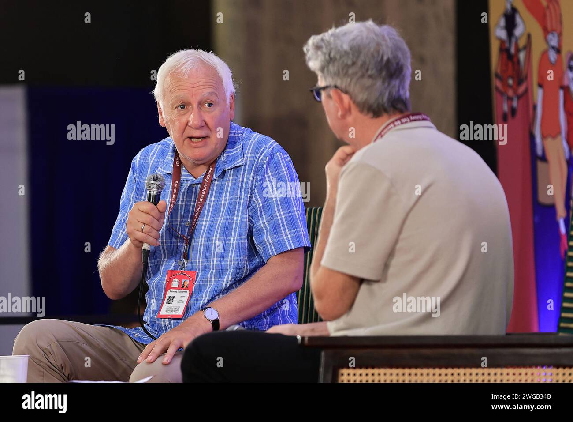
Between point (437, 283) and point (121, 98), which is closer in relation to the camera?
point (437, 283)

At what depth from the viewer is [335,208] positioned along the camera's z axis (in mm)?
3113

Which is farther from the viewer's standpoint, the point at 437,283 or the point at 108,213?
the point at 108,213

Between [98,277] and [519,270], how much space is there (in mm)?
2656

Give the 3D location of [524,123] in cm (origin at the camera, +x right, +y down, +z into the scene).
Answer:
(152, -56, 816)

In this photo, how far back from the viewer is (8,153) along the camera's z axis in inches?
324

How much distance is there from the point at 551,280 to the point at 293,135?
6.50 feet

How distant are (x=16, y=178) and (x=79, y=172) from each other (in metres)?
0.42

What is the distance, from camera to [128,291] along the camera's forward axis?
467 centimetres

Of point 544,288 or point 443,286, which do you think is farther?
point 544,288

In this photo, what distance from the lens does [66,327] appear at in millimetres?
4340

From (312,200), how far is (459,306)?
575cm

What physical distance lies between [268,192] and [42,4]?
4.09 metres

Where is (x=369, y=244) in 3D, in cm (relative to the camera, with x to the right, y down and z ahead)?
(19, 8, 289)

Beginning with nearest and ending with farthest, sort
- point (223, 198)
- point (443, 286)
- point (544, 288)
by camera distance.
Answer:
point (443, 286) < point (223, 198) < point (544, 288)

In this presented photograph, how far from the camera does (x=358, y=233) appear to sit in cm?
289

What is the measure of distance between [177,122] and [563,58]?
411 centimetres

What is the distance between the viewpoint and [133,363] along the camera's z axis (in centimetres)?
449

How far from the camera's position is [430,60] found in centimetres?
852

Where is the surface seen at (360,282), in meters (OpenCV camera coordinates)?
(0.17, 0.17, 3.02)

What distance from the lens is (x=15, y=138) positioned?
27.1 feet

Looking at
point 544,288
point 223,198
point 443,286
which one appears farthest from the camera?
point 544,288

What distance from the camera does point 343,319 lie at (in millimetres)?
3111
